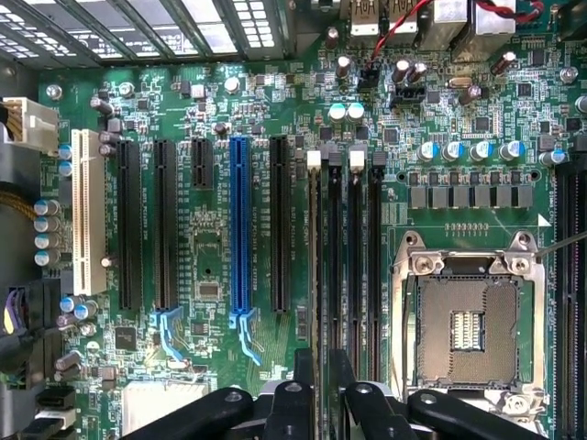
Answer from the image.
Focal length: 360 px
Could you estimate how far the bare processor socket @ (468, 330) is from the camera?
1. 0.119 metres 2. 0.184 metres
2
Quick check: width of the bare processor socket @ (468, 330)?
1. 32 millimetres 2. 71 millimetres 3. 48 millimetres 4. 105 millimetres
3
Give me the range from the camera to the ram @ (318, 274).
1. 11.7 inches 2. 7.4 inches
2
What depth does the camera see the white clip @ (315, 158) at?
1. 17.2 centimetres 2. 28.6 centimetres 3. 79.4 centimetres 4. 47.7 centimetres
1
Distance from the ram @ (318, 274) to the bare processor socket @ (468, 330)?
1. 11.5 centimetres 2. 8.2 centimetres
2
